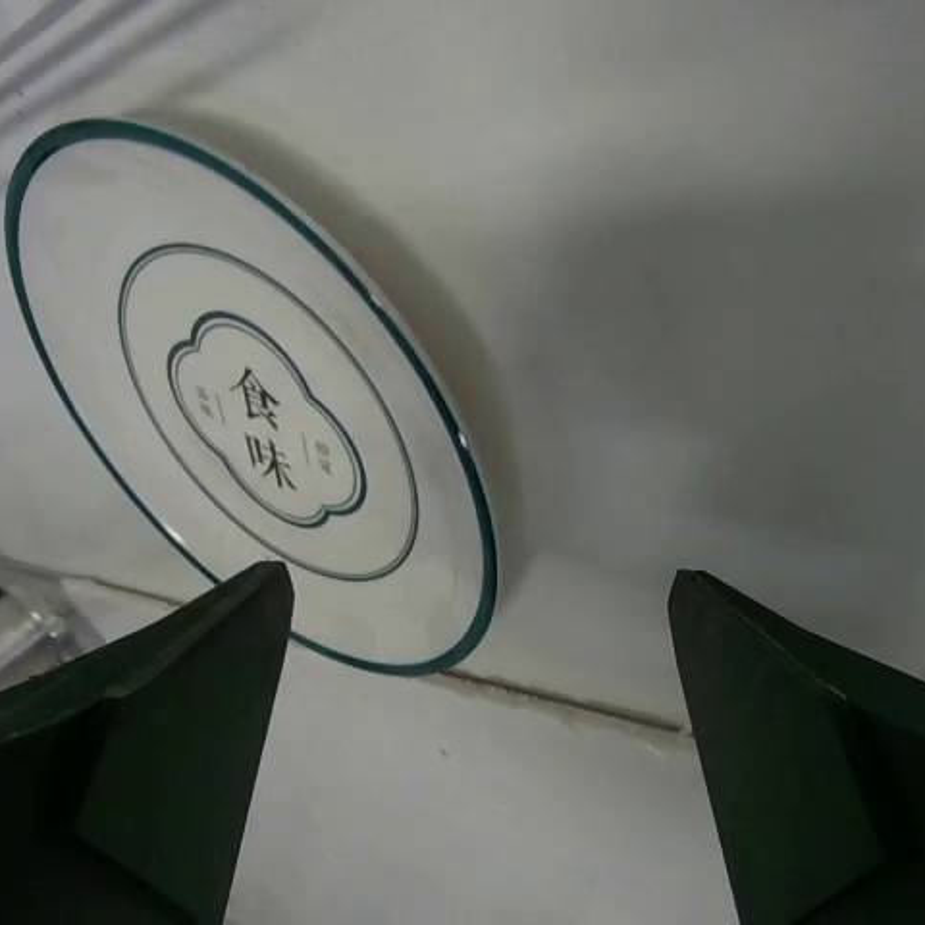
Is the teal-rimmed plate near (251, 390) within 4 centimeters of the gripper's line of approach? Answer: no
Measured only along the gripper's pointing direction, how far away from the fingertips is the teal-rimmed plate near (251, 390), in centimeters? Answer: about 8.9 centimeters
